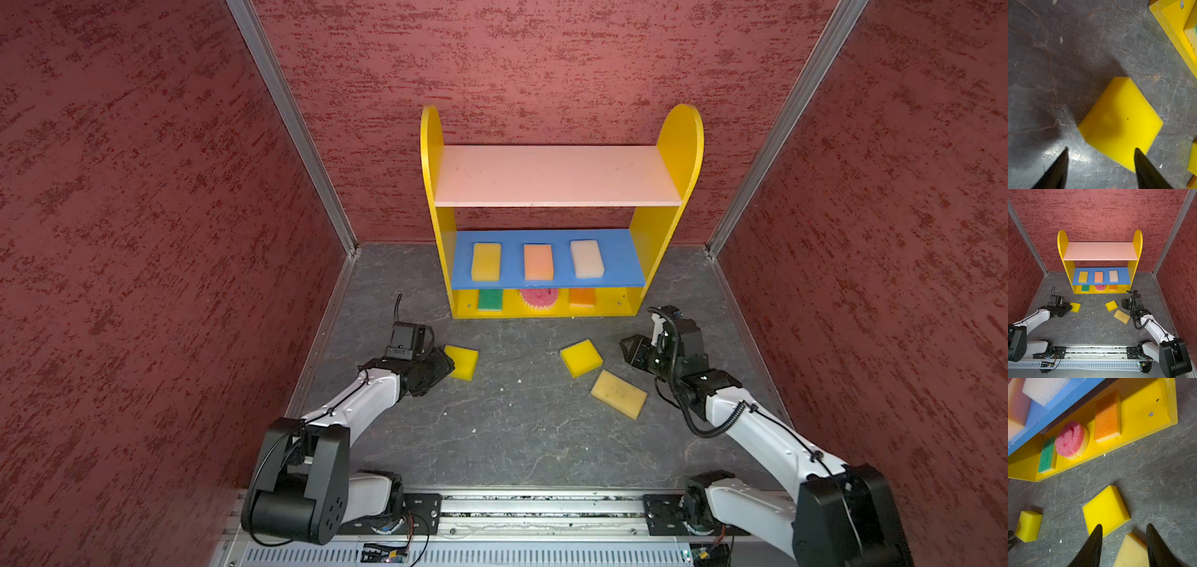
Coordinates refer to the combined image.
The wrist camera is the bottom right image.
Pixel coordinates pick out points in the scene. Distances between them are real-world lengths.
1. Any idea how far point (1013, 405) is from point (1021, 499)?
42.9 cm
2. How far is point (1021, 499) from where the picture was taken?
53.1 cm
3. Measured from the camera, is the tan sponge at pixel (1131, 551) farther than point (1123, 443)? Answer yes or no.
No
